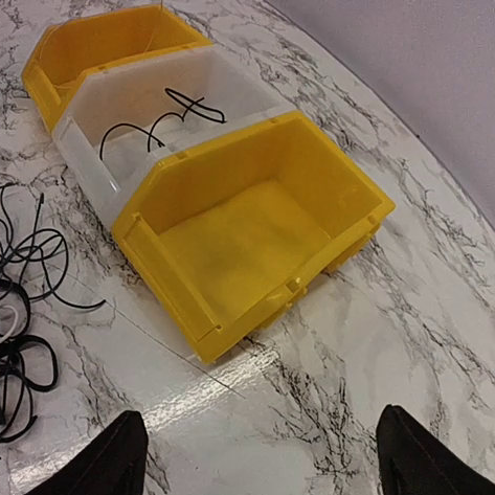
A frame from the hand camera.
Input: From the wrist camera, does the yellow bin at pixel (234, 220) show up left or right of the gripper?
Output: left
Input: How should the TCP move, along its own three axes, to reach the translucent white bin at pixel (126, 93)?
Output: left 4.8 inches, then up 3.4 inches, then forward 10.3 inches
Input: In the direction the gripper is pointing, how far off is the yellow bin at pixel (234, 220)?
Output: around 9.1 inches
